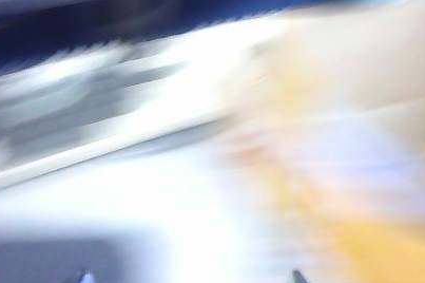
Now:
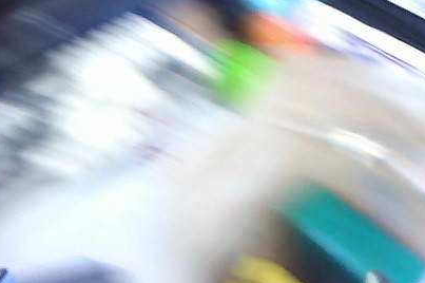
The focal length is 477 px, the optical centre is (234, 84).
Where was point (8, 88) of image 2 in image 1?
[82, 50]
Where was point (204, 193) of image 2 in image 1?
[257, 193]
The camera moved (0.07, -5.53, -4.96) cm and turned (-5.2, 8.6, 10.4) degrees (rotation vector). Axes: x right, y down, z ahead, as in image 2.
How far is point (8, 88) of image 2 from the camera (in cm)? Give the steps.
Match in image 1: (82, 50)
Lens distortion: small
Without the rotation = (82, 50) rotated by (5.2, -8.6, -10.4) degrees = (-11, 40)
Disparity in y = 40 - 88 = -48 px
Pixels from centre = 40 - 84 = -44 px
Depth = (focal length * move down - pixels from centre * move ahead) / disparity = (477 * (-5.53) - (-44) * (-4.96)) / (-48) = (-2637.81 - 218.24) / (-48) = -2856.05 / (-48) = 59.5 cm
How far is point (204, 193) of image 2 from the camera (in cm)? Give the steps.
Match in image 1: (257, 193)
Lens distortion: small
Without the rotation = (257, 193) rotated by (5.2, -8.6, -10.4) degrees = (201, 149)
Disparity in y = 149 - 193 = -44 px
Pixels from centre = 149 - 84 = 65 px
Depth = (focal length * move down - pixels from centre * move ahead) / disparity = (477 * (-5.53) - 65 * (-4.96)) / (-44) = (-2637.81 - (-322.4)) / (-44) = -2315.41 / (-44) = 52.6 cm
